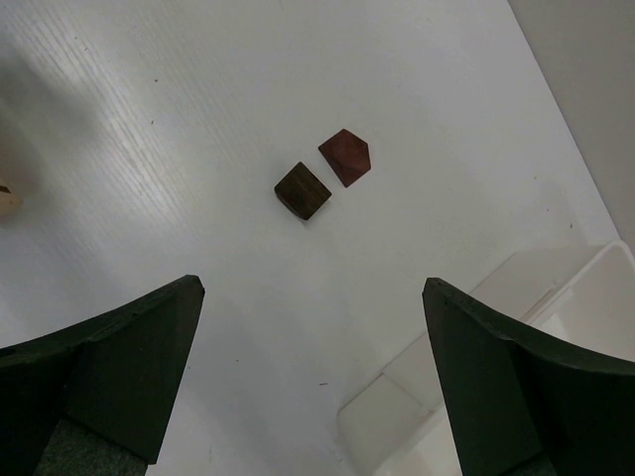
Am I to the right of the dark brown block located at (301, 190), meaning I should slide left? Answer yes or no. yes
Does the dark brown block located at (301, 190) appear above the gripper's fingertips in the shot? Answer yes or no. yes
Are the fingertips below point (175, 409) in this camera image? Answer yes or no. no
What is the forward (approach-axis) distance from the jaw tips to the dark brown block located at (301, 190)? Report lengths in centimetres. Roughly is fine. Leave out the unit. 13
